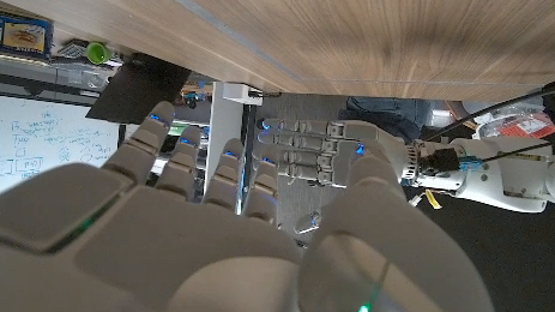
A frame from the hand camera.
Would you say the spot at pixel <62, 35> or the spot at pixel <508, 58> is farther from the camera?
1: the spot at pixel <62, 35>
2: the spot at pixel <508, 58>
Answer:
1
How far is the spot at pixel <192, 25> away from the spot at pixel <62, 35>?
1: 0.104 m
2: 0.219 m
3: 0.049 m
4: 0.462 m
Answer:
4
Can you estimate how far the spot at pixel <261, 78> is from the spot at pixel <224, 115>?
1: 4.329 m
2: 2.245 m
3: 8.345 m
4: 1.165 m
Answer:
4
The spot at pixel <261, 78> — depth?
1: 1.726 m
2: 1.082 m
3: 0.679 m
Answer:
3
